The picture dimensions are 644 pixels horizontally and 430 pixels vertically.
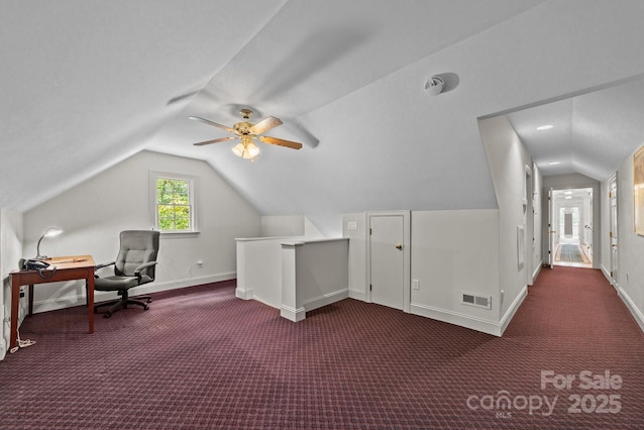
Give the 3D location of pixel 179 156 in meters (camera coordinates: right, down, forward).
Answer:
(-2.71, -1.10, 5.31)

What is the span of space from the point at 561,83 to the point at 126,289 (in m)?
5.01

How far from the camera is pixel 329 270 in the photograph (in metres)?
4.22

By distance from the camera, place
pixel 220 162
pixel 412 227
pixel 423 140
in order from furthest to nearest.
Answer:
pixel 220 162 → pixel 412 227 → pixel 423 140

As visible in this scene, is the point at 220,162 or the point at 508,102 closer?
the point at 508,102

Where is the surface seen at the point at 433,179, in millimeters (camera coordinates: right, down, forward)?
(1304, -418, 3271)

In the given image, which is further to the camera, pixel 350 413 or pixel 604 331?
pixel 604 331

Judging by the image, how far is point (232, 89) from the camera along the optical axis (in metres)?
2.67

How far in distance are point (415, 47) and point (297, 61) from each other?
2.93ft

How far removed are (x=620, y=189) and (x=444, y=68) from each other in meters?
4.11

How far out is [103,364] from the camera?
8.11ft

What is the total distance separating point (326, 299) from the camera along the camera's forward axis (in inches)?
163

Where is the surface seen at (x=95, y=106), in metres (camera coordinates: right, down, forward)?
(-1.37, -0.66, 1.69)

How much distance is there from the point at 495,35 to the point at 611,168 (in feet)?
14.8

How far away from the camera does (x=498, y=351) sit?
269 cm

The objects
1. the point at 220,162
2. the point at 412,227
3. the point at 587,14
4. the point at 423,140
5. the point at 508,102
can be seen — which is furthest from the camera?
the point at 220,162

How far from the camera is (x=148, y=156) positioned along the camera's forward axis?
496cm

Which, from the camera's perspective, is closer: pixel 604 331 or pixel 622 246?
pixel 604 331

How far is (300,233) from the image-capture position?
592 centimetres

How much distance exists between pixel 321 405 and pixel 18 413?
2.03 meters

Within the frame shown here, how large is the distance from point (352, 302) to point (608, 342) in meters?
2.85

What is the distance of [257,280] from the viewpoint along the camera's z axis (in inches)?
171

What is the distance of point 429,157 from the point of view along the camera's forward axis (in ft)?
10.1
